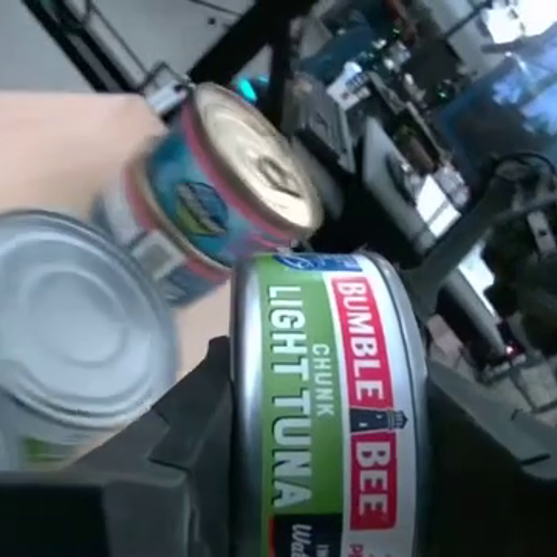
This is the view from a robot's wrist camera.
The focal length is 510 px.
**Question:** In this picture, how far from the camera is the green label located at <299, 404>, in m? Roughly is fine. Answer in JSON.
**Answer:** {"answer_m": 0.08}

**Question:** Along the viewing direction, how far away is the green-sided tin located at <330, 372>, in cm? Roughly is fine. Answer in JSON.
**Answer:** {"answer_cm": 9}

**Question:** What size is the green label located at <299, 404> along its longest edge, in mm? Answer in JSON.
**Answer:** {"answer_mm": 44}

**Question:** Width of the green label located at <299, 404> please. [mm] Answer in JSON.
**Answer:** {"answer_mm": 13}

